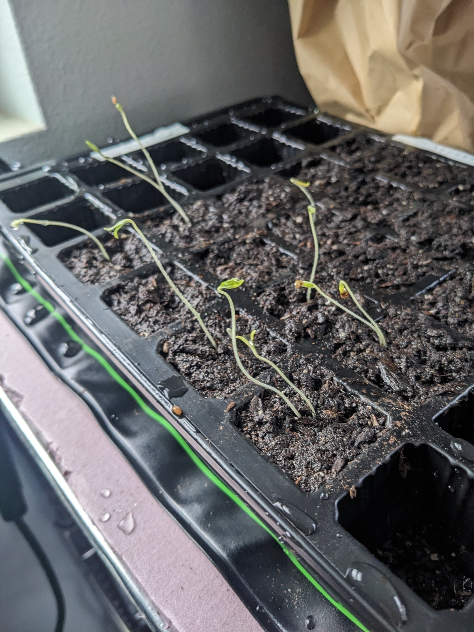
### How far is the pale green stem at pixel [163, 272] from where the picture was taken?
About 28.6cm.

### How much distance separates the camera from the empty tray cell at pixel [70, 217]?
About 35.9cm.

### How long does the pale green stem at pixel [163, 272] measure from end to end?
About 6.1cm.

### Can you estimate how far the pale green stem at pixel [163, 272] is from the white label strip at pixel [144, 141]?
About 15.3cm.

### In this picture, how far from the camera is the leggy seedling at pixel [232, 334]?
About 24.7cm.

